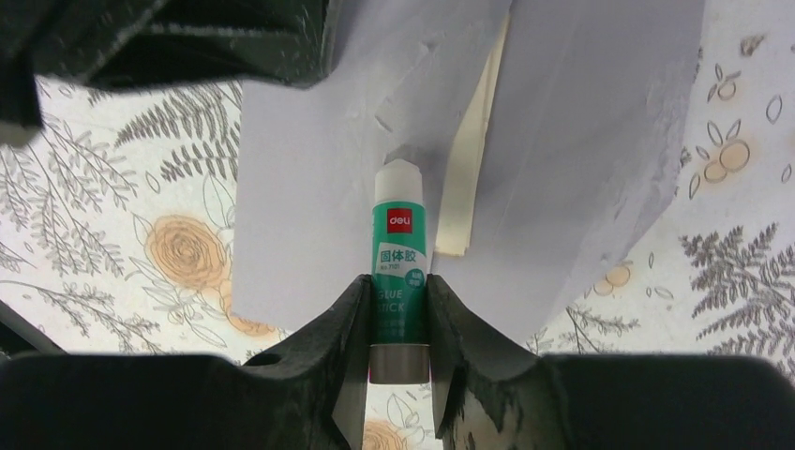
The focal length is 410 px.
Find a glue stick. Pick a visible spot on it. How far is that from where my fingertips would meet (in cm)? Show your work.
Where the fingertips would meet: pixel (399, 279), depth ~ 14.9 cm
Glue stick: pixel (398, 351), depth ~ 12.2 cm
Forward = object depth - fingertip depth = 12.2 - 14.9 = -2.7 cm
Right of the fingertips ~ 0.0 cm
Down from the fingertips ~ 1.8 cm
Straight-line distance = sqrt(forward**2 + right**2 + down**2) = sqrt((-2.7)**2 + 0.0**2 + 1.8**2) = 3.2 cm
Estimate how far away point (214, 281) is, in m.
0.195
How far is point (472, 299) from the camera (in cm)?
18.3
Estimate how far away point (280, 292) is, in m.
0.193
